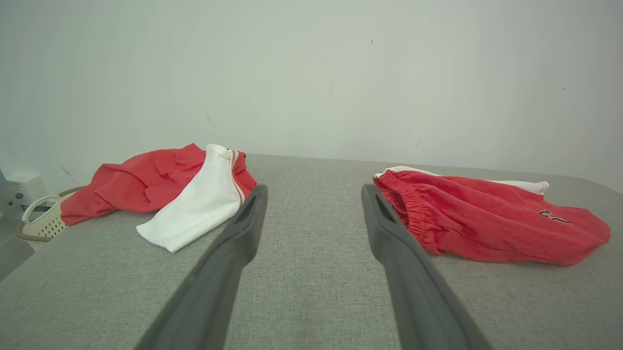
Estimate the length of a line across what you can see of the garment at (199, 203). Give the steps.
Actual size ≈ 13.6 cm
Edges: (162, 246), (244, 153)
Size in pixels = √((244 − 162)² + (246 − 153)²) = 124 px
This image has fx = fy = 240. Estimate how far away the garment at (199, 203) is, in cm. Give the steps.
Depth = focal length × actual size / size in pixels = 240 × 13.6 / 124 = 26.3 cm
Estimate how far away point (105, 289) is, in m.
0.20
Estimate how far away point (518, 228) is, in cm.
22.7
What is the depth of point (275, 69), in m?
0.57
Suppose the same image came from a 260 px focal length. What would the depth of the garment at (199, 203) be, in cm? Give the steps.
Depth = focal length × actual size / size in pixels = 260 × 13.6 / 124 = 28.5 cm
